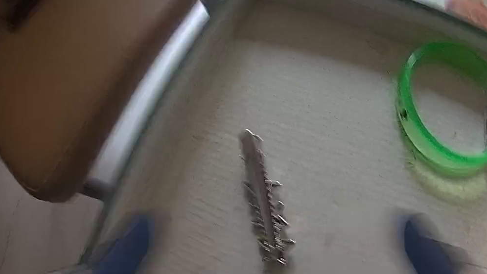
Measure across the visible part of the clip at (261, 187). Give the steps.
Actual span: about 6.7 cm
Edges: (247, 130), (281, 264)
Span in pixels = sqrt((281 - 247)^2 + (264 - 130)^2) = 138 px
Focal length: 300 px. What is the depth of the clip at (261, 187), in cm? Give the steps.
Depth = focal length * actual span / span in pixels = 300 * 6.7 / 138 = 14.6 cm
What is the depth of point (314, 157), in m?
0.148
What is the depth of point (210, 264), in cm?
13.1
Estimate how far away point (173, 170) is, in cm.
14.9
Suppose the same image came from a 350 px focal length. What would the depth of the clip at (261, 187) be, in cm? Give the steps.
Depth = focal length * actual span / span in pixels = 350 * 6.7 / 138 = 17.0 cm
